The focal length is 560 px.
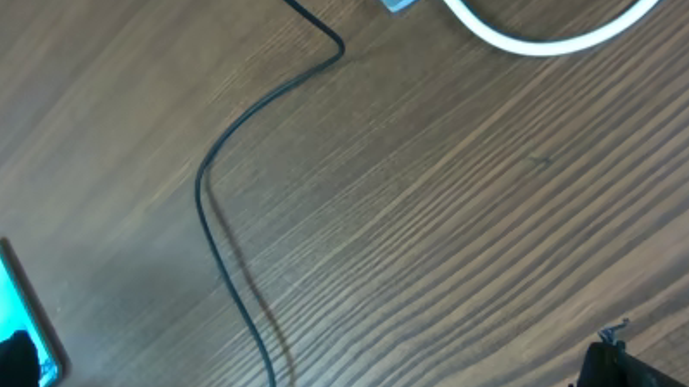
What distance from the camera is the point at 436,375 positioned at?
13.49 inches

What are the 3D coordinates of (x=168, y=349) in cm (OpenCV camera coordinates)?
(-13.1, 11.6, 41.5)

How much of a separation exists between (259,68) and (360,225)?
141 millimetres

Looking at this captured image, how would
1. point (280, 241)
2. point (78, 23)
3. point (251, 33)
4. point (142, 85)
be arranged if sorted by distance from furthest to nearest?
point (78, 23)
point (142, 85)
point (251, 33)
point (280, 241)

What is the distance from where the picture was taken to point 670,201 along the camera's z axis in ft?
1.004

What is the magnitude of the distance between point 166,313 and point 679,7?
0.386 m

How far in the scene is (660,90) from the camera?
0.312 meters

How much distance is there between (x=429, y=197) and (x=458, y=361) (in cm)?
9.8

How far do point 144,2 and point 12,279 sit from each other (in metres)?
0.267

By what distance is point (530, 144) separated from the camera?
13.16 inches

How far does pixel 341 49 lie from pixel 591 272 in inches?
8.24

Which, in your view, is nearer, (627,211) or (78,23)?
(627,211)

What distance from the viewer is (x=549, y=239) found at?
0.326m

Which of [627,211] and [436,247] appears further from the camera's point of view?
[436,247]

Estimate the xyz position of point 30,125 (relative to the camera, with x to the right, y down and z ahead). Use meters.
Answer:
(-0.291, -0.063, 0.497)

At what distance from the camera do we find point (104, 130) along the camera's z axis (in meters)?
0.462

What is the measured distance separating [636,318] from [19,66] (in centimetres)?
54.1

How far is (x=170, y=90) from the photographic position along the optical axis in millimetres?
439

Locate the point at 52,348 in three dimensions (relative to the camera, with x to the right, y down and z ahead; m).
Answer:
(-0.243, 0.129, 0.457)

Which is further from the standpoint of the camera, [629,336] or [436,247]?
[436,247]

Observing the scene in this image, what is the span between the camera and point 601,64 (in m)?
0.324

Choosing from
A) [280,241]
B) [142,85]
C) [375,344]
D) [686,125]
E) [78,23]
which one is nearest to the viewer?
[686,125]

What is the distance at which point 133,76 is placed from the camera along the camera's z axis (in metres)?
0.455
